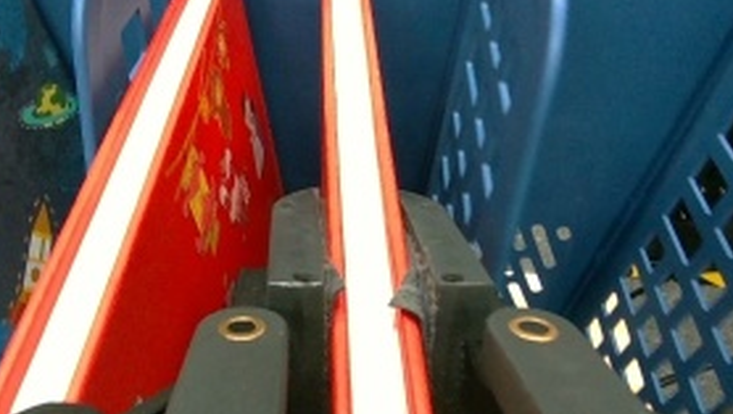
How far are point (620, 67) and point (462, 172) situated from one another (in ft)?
0.24

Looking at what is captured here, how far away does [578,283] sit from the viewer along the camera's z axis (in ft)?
0.89

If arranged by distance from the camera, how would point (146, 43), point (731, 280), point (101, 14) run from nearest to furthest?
point (101, 14), point (146, 43), point (731, 280)

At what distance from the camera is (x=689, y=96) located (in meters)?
0.20

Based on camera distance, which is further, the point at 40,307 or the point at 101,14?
the point at 101,14

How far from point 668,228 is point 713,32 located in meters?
0.07

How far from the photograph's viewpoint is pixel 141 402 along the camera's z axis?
0.07 meters

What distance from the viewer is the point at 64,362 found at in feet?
0.19

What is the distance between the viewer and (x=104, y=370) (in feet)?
0.20

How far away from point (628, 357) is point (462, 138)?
12.1cm

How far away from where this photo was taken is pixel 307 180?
0.767 ft

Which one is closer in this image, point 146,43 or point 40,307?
point 40,307

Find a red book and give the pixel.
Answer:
(359,122)

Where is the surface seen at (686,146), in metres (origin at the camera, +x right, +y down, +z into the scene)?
(0.107, -0.020, 0.204)

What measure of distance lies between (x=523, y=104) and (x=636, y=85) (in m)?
0.11

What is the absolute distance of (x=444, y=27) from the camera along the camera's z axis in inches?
7.21

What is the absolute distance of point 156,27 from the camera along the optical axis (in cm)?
13.0

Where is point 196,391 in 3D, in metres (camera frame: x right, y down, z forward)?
(-0.017, 0.019, 0.057)
